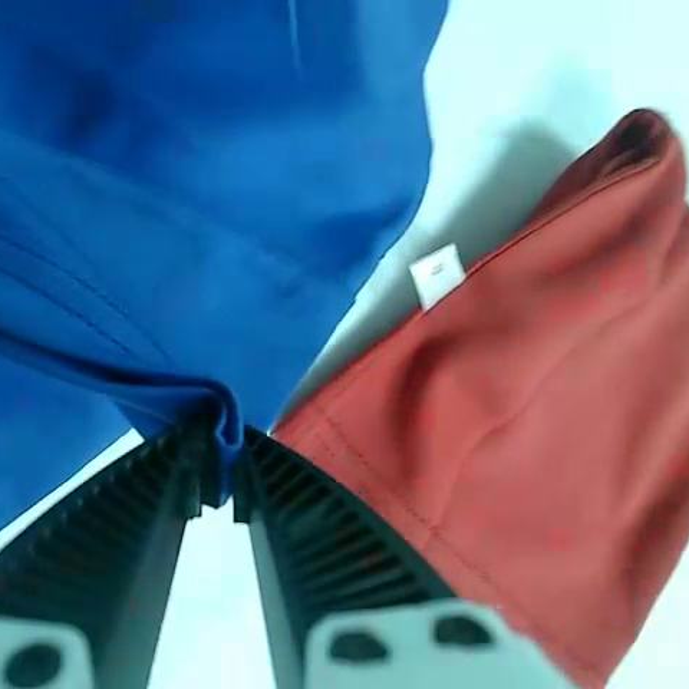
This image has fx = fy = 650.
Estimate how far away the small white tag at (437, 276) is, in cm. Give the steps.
True size: about 1.5 cm
Endpoints: (416, 287), (461, 265)
Size in the image = sqrt((461 - 416)^2 + (287 - 265)^2) = 50 px
Depth = focal length * true size / size in the image = 650 * 1.5 / 50 = 19.5 cm
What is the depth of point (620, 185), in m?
0.186
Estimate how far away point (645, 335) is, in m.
0.212
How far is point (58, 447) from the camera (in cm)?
18.9
